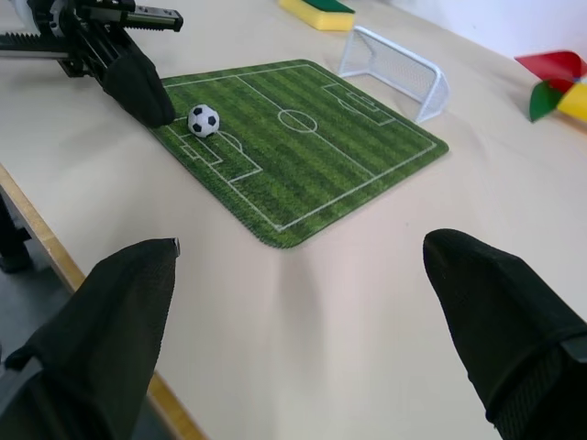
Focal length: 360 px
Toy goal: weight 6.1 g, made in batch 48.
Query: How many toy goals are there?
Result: There is one toy goal.
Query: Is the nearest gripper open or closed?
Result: The nearest gripper is open.
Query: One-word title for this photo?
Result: Football
Query: The mat @ <321, 155> is how far from the camera?
Result: approximately 27.9cm
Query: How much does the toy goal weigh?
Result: 6.1 g
Query: is point <484, 393> closer than 3cm to the camera
(yes/no)
Result: no
